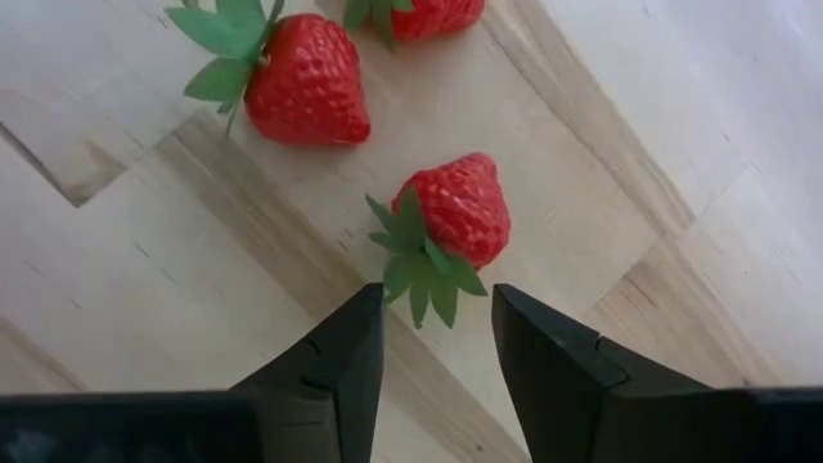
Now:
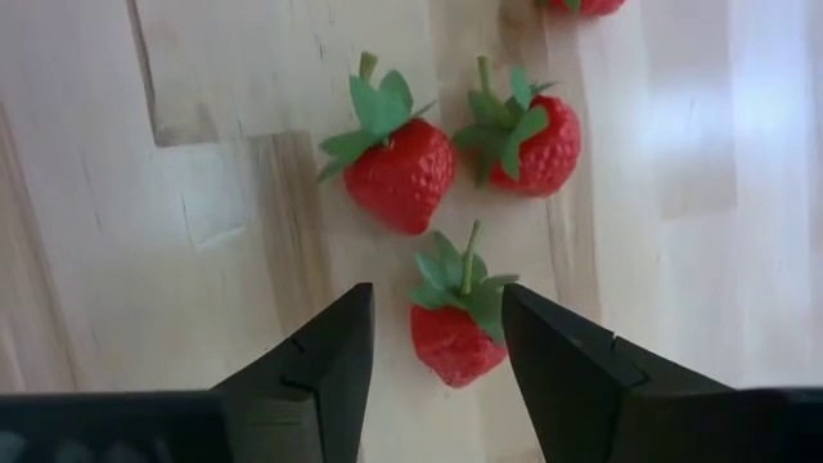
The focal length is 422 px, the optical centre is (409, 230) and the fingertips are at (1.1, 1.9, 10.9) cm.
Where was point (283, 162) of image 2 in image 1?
[200, 151]
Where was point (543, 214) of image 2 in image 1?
[486, 37]
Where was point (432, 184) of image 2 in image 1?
[327, 68]
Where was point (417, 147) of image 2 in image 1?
[289, 42]
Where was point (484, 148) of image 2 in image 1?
[373, 6]
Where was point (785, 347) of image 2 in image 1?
out of view
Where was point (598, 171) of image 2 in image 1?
out of view
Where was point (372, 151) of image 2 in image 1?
[255, 77]
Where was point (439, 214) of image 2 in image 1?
[375, 102]
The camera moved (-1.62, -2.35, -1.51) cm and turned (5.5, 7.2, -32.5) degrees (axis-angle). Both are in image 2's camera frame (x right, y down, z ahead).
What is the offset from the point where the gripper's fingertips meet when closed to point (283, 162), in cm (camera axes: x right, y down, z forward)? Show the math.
Match in image 1: (200, 151)
Lens distortion: small
Without the rotation = (200, 151) rotated by (-5.5, -7.2, 32.5) degrees = (208, 69)
Disparity in y = 69 - 162 = -93 px
Pixels from centre = 69 - 230 = -161 px
Depth = (focal length · move down - pixels from centre · move ahead) / disparity = (422 · (-2.35) - (-161) · (-1.51)) / (-93) = (-991.7 - 243.11) / (-93) = -1234.81 / (-93) = 13.3 cm
Right of the camera = (x - centre x) · depth / focal length = (283 - 409) · 13.3 / 422 = -4.0 cm
Down from the camera = (y - centre y) · depth / focal length = (162 - 230) · 13.3 / 422 = -2.1 cm
Offset = (right, down, depth) - fingertips = (-4.0, -2.1, 13.3) - (1.1, 1.9, 10.9) = (-5.1, -4.0, 2.4) cm
Would the fingertips close on that exact spot? no
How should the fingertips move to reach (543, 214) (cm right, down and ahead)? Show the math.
Match in image 1: (486, 37)
Lens distortion: small
Without the rotation = (486, 37) rotated by (-5.5, -7.2, 32.5) degrees = (508, 139)
Disparity in y = 139 - 214 = -75 px
Pixels from centre = 139 - 230 = -91 px
Depth = (focal length · move down - pixels from centre · move ahead) / disparity = (422 · (-2.35) - (-91) · (-1.51)) / (-75) = (-991.7 - 137.41) / (-75) = -1129.11 / (-75) = 15.1 cm
Right of the camera = (x - centre x) · depth / focal length = (543 - 409) · 15.1 / 422 = 4.8 cm
Down from the camera = (y - centre y) · depth / focal length = (214 - 230) · 15.1 / 422 = -0.6 cm
Offset = (right, down, depth) - fingertips = (4.8, -0.6, 15.1) - (1.1, 1.9, 10.9) = (3.7, -2.5, 4.2) cm
Would the fingertips close on that exact spot? no
